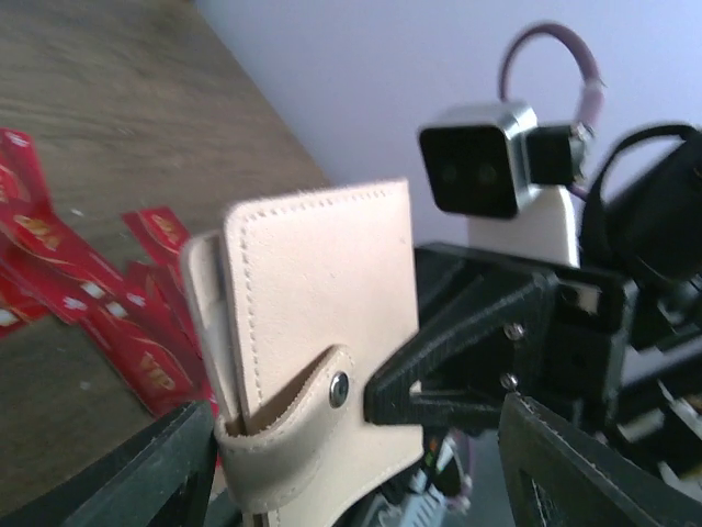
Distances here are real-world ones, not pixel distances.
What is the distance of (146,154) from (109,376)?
0.237 m

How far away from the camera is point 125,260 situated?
1.072 ft

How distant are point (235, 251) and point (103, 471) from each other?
0.152 feet

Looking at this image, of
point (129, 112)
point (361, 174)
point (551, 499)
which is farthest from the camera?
point (361, 174)

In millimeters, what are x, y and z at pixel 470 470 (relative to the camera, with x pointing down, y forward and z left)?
(230, 483, -130)

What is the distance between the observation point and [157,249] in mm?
356

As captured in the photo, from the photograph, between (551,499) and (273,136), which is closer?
(551,499)

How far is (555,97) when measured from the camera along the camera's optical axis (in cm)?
60.5

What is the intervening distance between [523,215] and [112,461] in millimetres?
171

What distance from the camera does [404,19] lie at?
2.176 feet

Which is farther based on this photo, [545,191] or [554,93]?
[554,93]

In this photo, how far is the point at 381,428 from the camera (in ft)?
0.470

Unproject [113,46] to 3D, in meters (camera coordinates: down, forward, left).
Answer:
(-0.251, 0.483, 0.275)

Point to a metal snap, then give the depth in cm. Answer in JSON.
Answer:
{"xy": [340, 384], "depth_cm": 12.0}

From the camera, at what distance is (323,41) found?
2.354 ft

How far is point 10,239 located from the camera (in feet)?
0.887

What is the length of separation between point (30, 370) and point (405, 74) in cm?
63.0

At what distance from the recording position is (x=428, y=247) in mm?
208
